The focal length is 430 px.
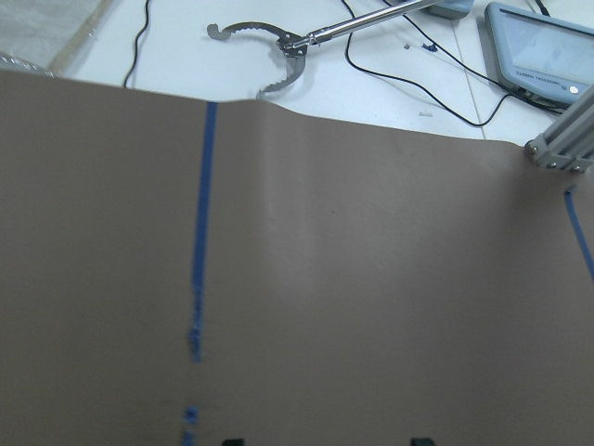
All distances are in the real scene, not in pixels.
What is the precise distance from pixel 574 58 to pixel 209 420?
84.5 cm

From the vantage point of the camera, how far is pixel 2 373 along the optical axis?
293mm

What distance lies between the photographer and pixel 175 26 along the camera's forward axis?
0.634 meters

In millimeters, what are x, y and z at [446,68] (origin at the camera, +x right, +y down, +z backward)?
(250, -263, -723)

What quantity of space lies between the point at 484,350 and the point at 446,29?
0.620 metres

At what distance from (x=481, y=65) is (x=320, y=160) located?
18.71 inches

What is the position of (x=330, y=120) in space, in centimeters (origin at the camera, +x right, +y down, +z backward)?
(3.6, -11.4, -46.6)

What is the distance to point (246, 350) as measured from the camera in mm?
333

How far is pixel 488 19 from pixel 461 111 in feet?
0.791

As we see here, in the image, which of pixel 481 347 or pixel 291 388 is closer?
pixel 291 388

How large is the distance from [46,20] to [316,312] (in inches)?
20.93

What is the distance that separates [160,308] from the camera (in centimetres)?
33.5

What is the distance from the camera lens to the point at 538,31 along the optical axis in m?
0.785

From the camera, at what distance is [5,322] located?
0.307m

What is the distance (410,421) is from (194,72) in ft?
1.667

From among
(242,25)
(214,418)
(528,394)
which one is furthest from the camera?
(242,25)

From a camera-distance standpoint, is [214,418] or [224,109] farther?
[224,109]

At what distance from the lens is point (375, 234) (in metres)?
0.409

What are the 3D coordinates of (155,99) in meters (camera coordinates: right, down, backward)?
(-0.141, -0.125, -0.429)

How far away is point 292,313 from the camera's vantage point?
35.5cm

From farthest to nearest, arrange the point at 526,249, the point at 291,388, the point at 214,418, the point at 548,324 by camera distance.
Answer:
the point at 526,249 > the point at 548,324 > the point at 291,388 > the point at 214,418

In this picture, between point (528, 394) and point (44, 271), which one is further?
point (528, 394)

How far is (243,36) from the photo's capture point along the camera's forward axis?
0.653 meters
